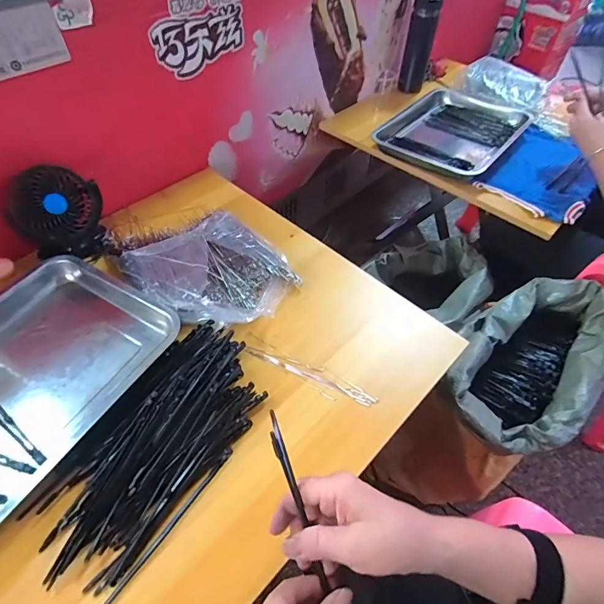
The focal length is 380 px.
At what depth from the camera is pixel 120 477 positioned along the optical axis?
1.281ft

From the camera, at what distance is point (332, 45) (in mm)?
851

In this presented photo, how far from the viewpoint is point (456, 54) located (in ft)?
4.615

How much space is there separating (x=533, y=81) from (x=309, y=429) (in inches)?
42.69

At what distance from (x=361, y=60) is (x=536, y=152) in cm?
47.3

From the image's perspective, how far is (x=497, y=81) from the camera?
1007 millimetres

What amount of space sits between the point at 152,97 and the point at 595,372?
0.835 meters

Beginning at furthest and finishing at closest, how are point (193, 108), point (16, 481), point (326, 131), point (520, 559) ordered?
point (326, 131), point (193, 108), point (16, 481), point (520, 559)

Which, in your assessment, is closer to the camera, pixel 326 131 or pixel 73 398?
pixel 73 398

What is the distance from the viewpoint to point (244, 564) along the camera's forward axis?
368mm

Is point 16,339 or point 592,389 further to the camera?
point 592,389

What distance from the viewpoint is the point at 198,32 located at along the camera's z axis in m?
0.622

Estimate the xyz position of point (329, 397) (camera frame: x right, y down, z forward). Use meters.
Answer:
(0.034, 0.119, 0.477)

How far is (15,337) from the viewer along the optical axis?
52.8 centimetres

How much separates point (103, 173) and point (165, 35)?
9.35 inches

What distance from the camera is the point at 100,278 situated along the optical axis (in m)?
0.540

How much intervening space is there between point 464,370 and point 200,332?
1.234 feet

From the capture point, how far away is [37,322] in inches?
21.48

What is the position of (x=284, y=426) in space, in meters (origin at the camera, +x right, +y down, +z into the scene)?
(-0.021, 0.148, 0.455)

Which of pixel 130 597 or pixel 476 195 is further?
pixel 476 195

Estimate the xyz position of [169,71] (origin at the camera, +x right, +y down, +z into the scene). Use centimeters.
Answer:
(-21.4, -37.4, 62.1)

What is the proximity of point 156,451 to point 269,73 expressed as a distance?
0.724m

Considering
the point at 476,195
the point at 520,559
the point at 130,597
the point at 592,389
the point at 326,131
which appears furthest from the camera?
the point at 326,131
